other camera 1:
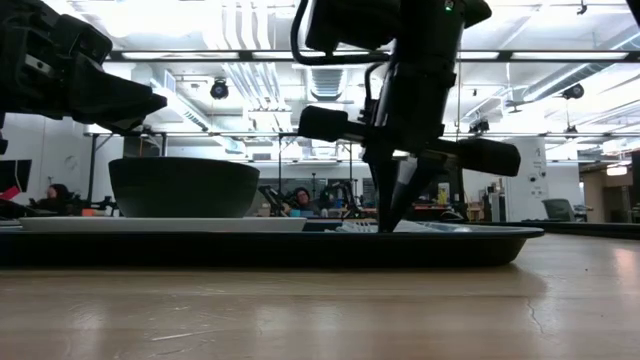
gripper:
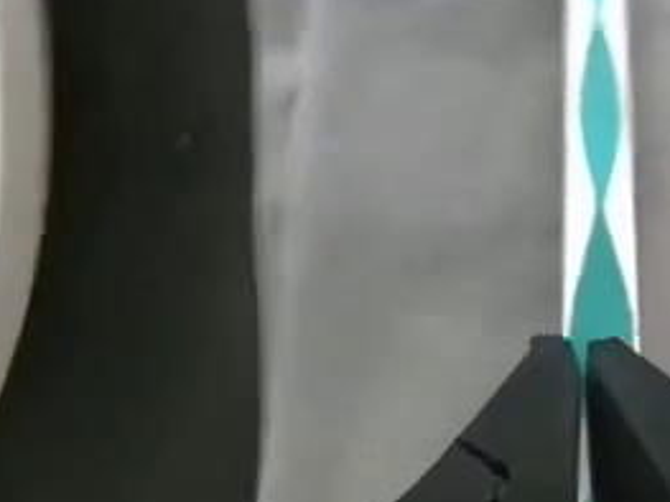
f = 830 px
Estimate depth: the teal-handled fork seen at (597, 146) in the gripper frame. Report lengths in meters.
0.108 m.

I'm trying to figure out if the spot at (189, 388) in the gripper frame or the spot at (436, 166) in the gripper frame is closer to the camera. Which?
The spot at (436, 166) in the gripper frame.

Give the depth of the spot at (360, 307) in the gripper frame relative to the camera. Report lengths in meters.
0.127 m.

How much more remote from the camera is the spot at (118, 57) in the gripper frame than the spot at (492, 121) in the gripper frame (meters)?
0.032 m.

